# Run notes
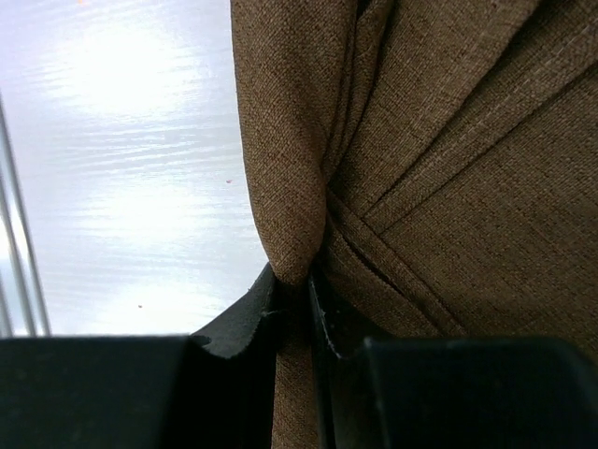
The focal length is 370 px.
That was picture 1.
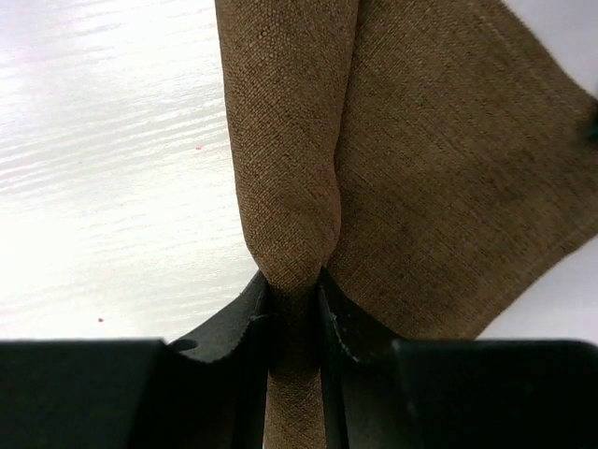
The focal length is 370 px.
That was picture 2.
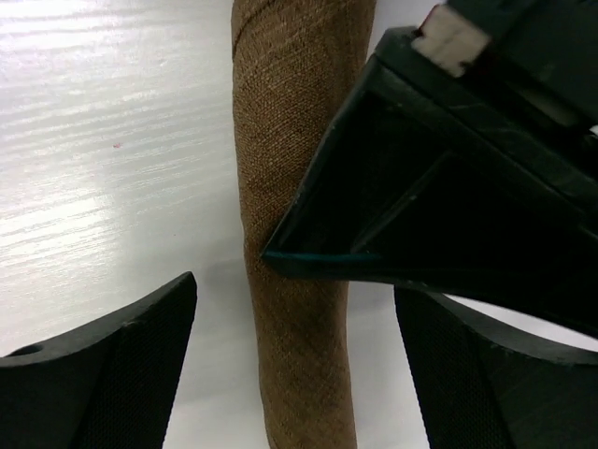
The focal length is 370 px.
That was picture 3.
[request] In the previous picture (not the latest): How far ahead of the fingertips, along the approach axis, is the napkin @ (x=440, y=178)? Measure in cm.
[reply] 3
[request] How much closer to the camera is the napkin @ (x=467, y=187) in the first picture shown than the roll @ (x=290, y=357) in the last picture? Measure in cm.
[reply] 3
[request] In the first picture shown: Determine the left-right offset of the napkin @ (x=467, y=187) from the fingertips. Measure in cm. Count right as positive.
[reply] 6
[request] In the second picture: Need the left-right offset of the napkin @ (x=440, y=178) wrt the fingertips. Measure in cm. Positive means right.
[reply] 6
